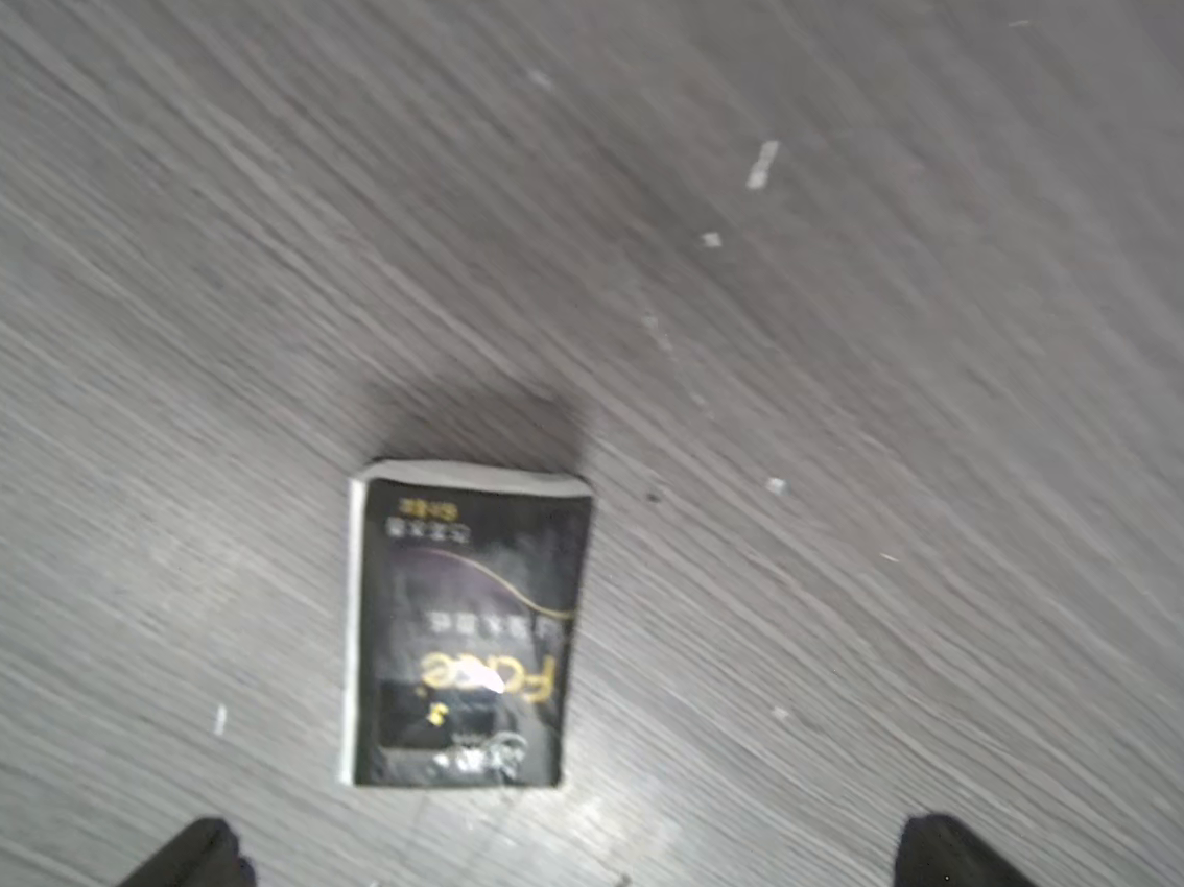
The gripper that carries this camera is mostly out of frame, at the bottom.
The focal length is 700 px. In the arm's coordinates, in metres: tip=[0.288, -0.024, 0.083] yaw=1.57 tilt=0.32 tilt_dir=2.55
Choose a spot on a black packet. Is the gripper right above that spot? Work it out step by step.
Black packet: at (469, 630)
Where the gripper would land: (513, 681)
Error right in the image ≈ -0.009 m
Error up in the image ≈ 0.011 m
Image right, in the arm's axes = (cos(yaw), sin(yaw)) = (cos(1.57), sin(1.57)) = (0.001, 1.000)
Image up, in the arm's axes = (-sin(yaw), cos(yaw)) = (-1.000, 0.001)
Move = error right × image right + error up × image up = -0.009 × (0.001, 1.000) + 0.011 × (-1.000, 0.001) = (-0.011, -0.009) m
Goal = tip + move = (0.288, -0.024) + (-0.011, -0.009) = (0.277, -0.033) m
Distance to move = √((-0.011)² + (-0.009)²) = 0.014 m
Lined up (within 0.02 m)? 0.014 < 0.02, so yes
